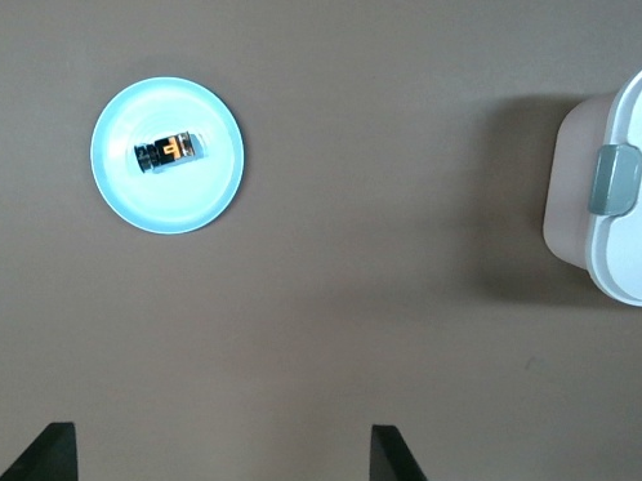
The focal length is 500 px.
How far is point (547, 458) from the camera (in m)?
0.677
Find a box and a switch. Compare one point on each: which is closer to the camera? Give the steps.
Box: pixel (625, 195), depth ≈ 45.9 cm
Switch: pixel (168, 152), depth ≈ 58.0 cm
Compare the depths: 45.9 < 58.0
Closer to the camera: box
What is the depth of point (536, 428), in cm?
66.9
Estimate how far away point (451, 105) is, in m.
0.596
